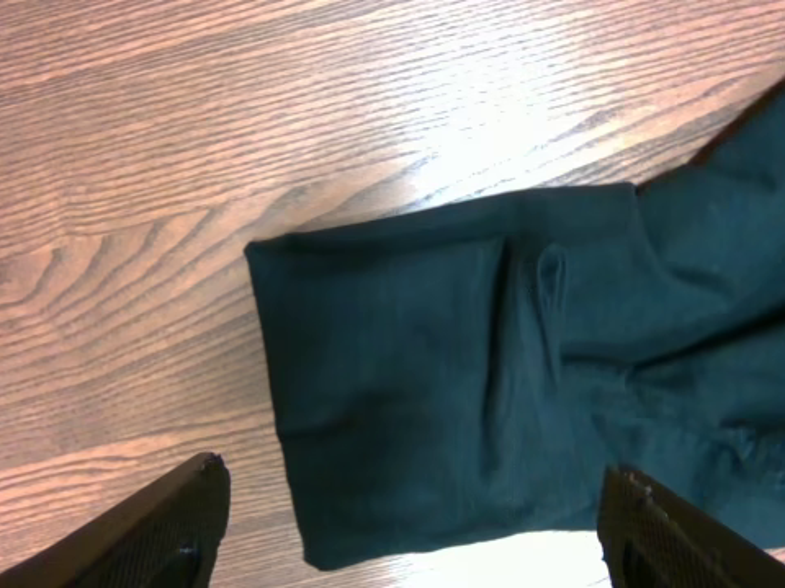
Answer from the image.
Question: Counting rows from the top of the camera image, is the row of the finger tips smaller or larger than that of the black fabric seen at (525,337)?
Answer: The row number is larger for the finger tips.

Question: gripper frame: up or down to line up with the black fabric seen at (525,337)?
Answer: Move the gripper down.

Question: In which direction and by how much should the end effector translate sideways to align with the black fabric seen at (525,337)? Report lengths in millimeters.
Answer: 63 mm to the right, approximately.

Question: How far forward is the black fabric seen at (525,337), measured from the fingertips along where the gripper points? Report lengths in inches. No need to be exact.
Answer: 8 in ahead.

